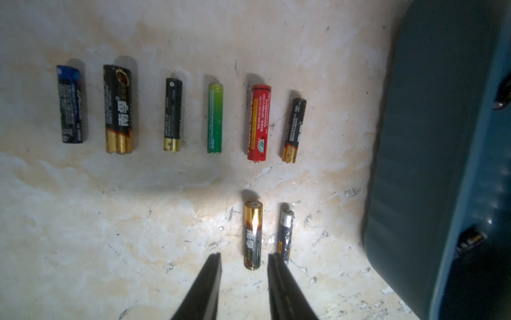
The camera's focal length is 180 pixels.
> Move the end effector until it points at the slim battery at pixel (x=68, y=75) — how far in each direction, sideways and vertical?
It needs 10.5 cm to the left and 8.3 cm up.
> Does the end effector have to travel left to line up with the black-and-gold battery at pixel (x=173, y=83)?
Yes
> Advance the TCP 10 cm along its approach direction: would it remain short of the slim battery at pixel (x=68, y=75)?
No
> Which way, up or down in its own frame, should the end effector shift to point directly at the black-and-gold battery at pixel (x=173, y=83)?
In the gripper's own frame, the vertical direction toward the black-and-gold battery at pixel (x=173, y=83) is up.
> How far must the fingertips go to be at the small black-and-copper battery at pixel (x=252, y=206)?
4.2 cm.
